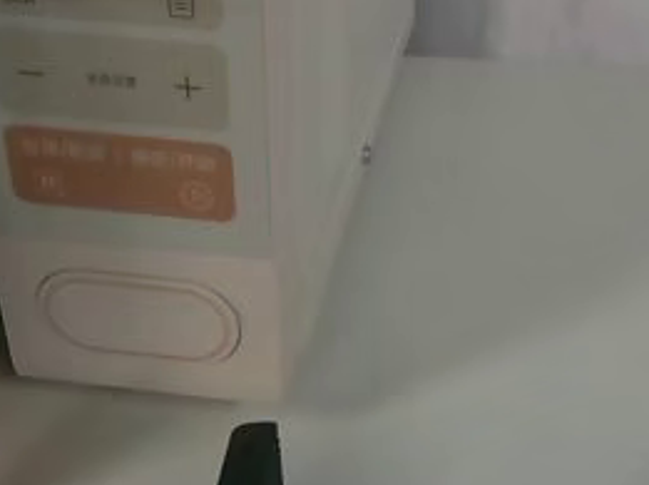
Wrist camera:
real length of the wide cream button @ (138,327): 5.5 cm
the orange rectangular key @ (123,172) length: 5.8 cm
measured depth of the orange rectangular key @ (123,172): 24.4 cm
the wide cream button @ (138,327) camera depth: 26.9 cm
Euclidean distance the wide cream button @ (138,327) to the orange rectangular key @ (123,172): 5.0 cm
